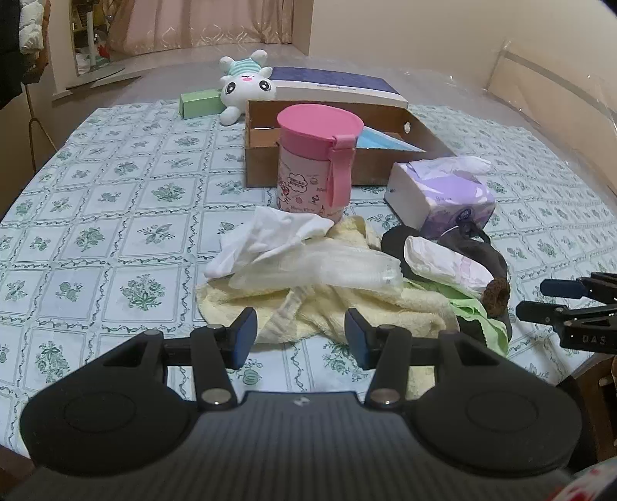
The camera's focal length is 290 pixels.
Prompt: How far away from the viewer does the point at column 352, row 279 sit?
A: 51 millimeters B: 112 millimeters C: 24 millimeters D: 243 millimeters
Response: D

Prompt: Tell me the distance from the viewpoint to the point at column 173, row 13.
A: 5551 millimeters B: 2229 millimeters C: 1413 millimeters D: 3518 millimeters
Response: C

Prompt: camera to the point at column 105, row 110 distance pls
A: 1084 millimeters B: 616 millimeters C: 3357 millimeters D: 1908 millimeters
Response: B

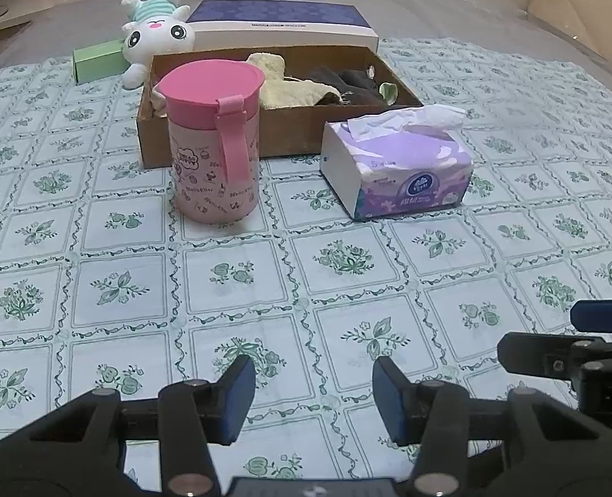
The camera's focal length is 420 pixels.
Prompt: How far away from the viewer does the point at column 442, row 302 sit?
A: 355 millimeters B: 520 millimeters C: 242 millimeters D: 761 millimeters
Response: A

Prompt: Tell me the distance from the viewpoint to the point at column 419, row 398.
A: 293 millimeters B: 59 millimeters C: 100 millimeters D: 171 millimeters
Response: C

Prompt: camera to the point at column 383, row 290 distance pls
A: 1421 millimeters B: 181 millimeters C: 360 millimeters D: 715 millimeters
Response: C

